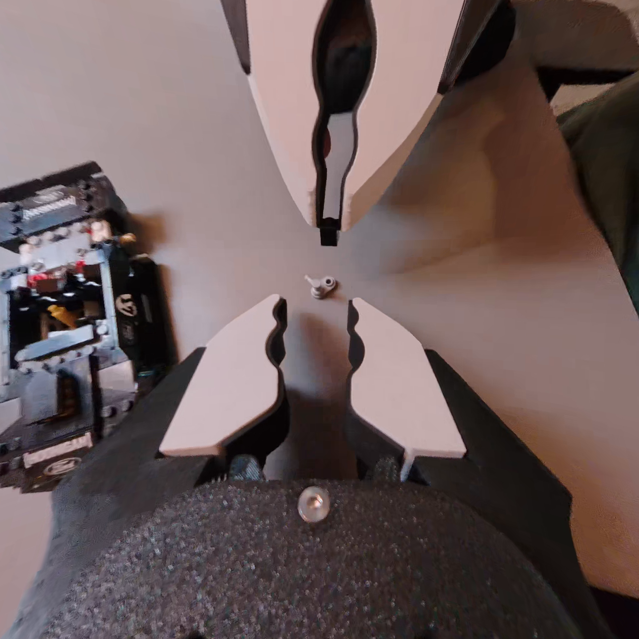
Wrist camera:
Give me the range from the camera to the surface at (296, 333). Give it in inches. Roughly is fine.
That's 6 inches.
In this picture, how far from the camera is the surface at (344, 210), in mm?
About 111 millimetres.
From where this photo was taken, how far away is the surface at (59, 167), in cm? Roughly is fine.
19 centimetres or so.
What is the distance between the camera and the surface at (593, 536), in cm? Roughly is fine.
Maybe 12 centimetres.
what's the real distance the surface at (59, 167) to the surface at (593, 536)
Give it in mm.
380 millimetres
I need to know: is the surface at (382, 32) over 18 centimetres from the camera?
No.
